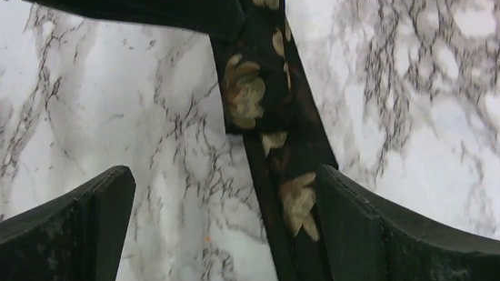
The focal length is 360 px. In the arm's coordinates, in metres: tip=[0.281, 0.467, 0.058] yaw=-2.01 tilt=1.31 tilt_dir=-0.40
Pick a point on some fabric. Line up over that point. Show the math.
Fabric: at (270, 108)
Going straight down, the gripper lands at: (235, 198)
Gap right in the picture ≈ 0.021 m
Gap up in the picture ≈ 0.036 m
Picture right, in the arm's axes = (cos(yaw), sin(yaw)) = (cos(-2.01), sin(-2.01)) = (-0.425, -0.905)
Picture up, in the arm's axes = (-sin(yaw), cos(yaw)) = (0.905, -0.425)
Move = gap right × picture right + gap up × picture up = 0.021 × (-0.425, -0.905) + 0.036 × (0.905, -0.425) = (0.024, -0.034) m
Goal = tip + move = (0.281, 0.467) + (0.024, -0.034) = (0.305, 0.433) m
Distance to move = √(0.024² + (-0.034)²) = 0.042 m
Lined up already (within 0.02 m)? 0.042 ≥ 0.02, so no
